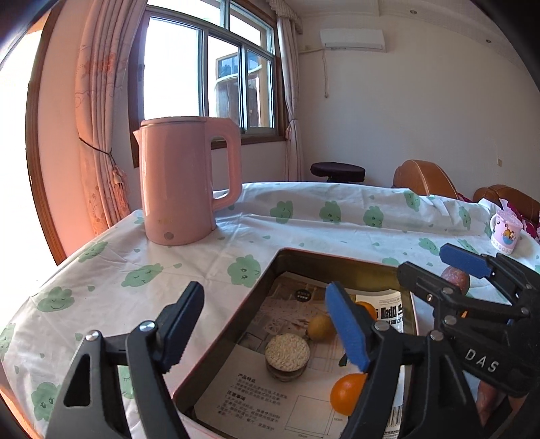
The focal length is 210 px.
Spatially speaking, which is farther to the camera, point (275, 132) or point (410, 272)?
point (275, 132)

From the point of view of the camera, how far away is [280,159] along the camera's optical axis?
2221 mm

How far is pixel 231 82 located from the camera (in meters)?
1.438

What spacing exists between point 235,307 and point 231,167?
238 mm

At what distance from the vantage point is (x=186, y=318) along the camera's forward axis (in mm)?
86

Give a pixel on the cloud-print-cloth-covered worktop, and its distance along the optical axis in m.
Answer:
(303,230), 0.357 m

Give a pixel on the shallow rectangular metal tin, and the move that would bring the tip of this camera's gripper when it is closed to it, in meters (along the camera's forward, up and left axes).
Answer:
[270, 270], offset (0.079, -0.006, -0.006)

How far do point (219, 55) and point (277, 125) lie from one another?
1069mm

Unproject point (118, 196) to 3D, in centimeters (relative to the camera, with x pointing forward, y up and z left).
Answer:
(69.6, 14.4, 60.6)

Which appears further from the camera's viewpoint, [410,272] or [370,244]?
[370,244]

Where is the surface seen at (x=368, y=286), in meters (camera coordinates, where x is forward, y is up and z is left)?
(0.213, -0.064, -0.121)

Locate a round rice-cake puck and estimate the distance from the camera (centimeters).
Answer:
[287, 353], 13.1 centimeters

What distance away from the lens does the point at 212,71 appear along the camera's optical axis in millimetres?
1206

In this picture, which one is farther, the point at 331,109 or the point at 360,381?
the point at 331,109

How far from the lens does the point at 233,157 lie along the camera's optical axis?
34.0 cm

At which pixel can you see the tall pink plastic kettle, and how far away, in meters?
(182, 182), 0.306 meters

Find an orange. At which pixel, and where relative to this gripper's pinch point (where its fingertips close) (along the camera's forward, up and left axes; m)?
[345, 393], offset (-0.029, -0.077, -0.057)

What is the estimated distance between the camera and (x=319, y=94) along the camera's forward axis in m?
2.070

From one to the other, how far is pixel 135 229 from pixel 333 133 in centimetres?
245.8

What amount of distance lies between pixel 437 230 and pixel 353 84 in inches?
93.45

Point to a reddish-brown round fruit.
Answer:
[455, 278]

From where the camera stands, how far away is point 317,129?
7.448ft

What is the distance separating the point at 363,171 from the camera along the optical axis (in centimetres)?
185.5
